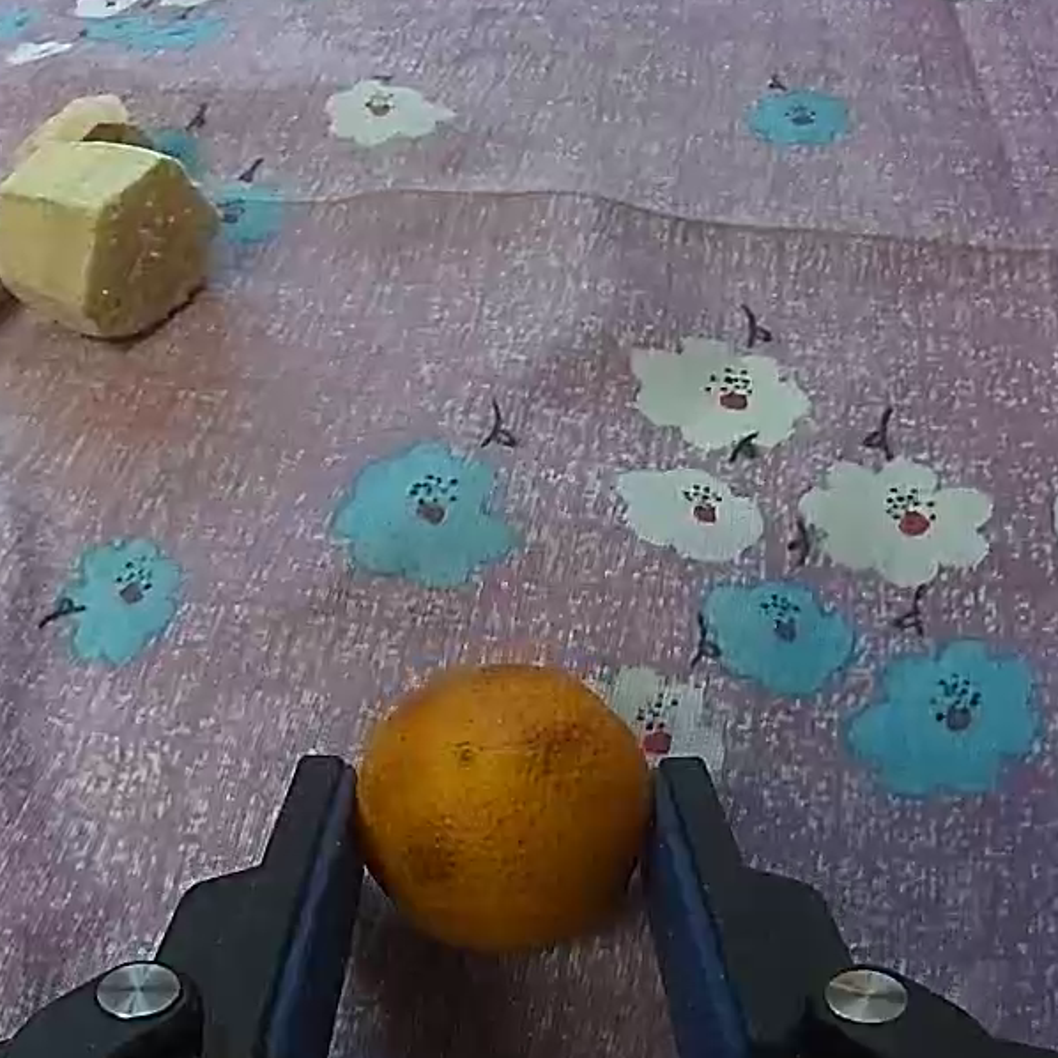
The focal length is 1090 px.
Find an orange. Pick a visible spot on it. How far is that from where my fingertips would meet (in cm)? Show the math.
Where the fingertips would meet: at (497, 805), depth: about 12.9 cm
Orange: at (501, 782), depth: about 10.4 cm
Forward = object depth - fingertip depth = 10.4 - 12.9 = -2.5 cm
Right of the fingertips: about 0.0 cm
Down from the fingertips: about -0.9 cm
Straight-line distance = sqrt(forward^2 + right^2 + down^2) = sqrt((-2.5)^2 + 0.0^2 + (-0.9)^2) = 2.7 cm
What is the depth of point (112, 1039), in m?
0.069
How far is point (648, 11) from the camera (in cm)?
24.2
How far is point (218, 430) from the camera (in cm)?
17.1
